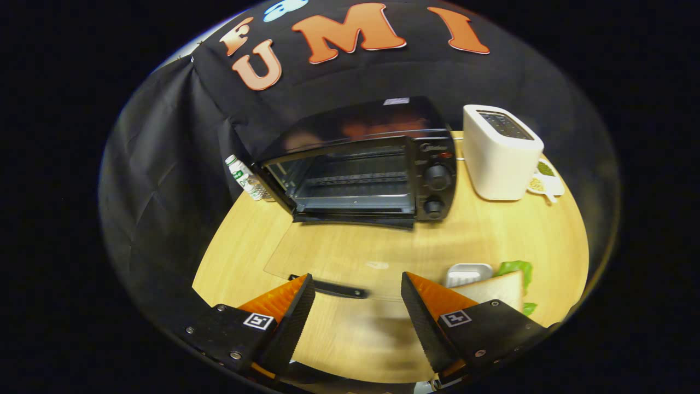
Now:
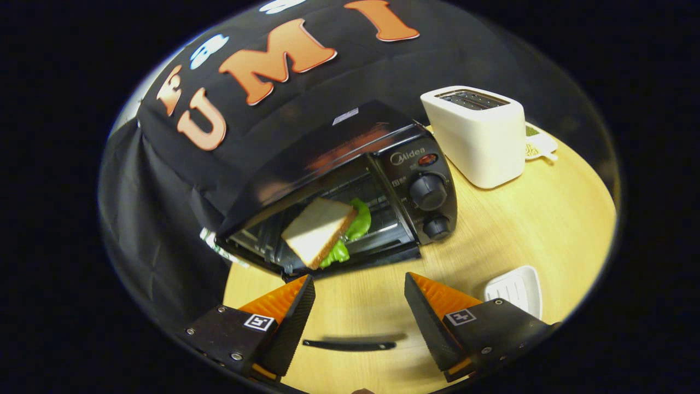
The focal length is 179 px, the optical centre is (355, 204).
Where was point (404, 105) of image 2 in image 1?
[447, 109]
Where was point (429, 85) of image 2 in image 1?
[476, 98]
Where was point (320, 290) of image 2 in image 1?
[320, 234]
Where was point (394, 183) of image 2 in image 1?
[416, 162]
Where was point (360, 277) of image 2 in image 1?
[359, 230]
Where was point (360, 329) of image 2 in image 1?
[343, 276]
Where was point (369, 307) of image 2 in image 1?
[356, 257]
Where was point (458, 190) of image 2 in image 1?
[461, 188]
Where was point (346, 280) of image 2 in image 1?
[346, 231]
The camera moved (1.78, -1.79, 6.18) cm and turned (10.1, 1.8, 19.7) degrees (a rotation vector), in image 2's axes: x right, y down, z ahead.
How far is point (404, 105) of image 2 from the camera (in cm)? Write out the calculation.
Same point in image 1: (447, 109)
Lens distortion: too large to triangulate
Depth ≈ 48.2 cm
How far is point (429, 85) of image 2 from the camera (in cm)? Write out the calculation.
Same point in image 1: (476, 98)
Lens distortion: too large to triangulate
Depth ≈ 41.3 cm
